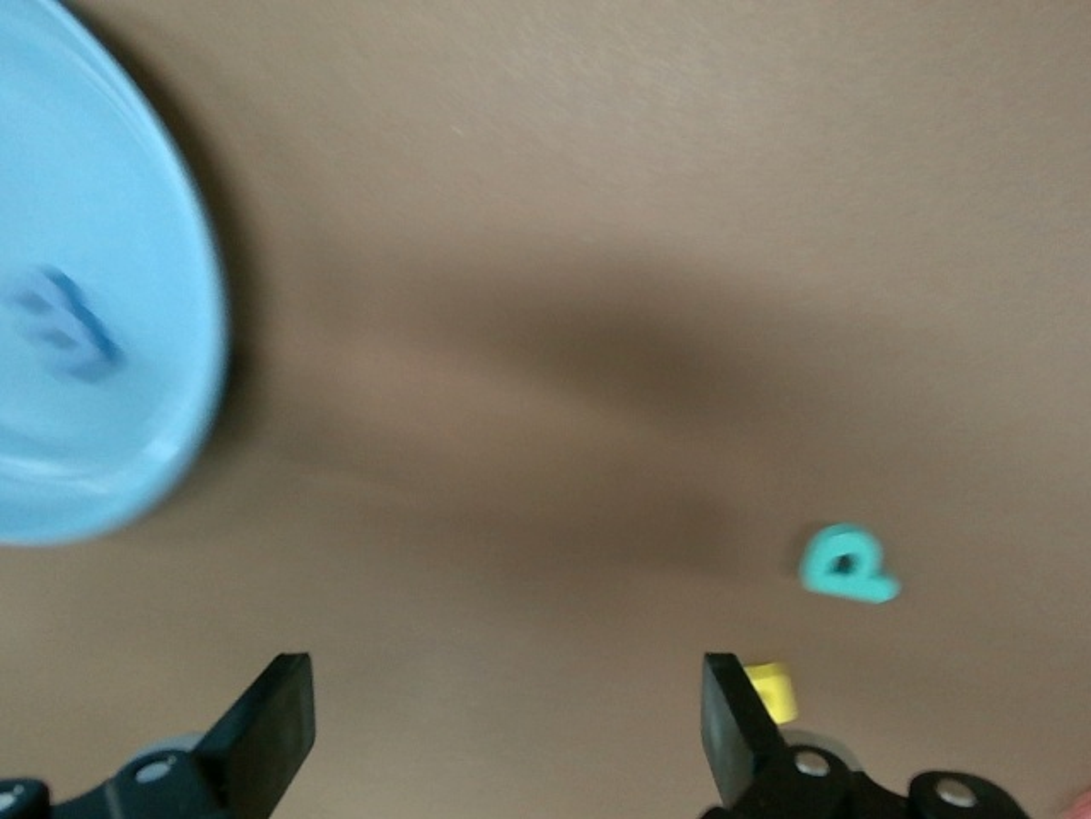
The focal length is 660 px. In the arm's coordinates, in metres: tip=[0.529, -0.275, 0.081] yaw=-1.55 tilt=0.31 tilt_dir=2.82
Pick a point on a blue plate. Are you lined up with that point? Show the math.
Blue plate: pixel (111, 289)
Spot straight below the gripper: (547, 495)
Gap right in the image ≈ -0.151 m
Gap up in the image ≈ 0.078 m
Image right, in the arm's axes = (cos(yaw), sin(yaw)) = (cos(-1.55), sin(-1.55)) = (0.021, -1.000)
Image up, in the arm's axes = (-sin(yaw), cos(yaw)) = (1.000, 0.021)
Move = gap right × image right + gap up × image up = -0.151 × (0.021, -1.000) + 0.078 × (1.000, 0.021) = (0.075, 0.153) m
Target = tip + move = (0.529, -0.275) + (0.075, 0.153) = (0.604, -0.122) m
Length of the move = √(0.075² + 0.153²) = 0.170 m
Lined up (within 0.02 m)? 0.170 ≥ 0.02, so no
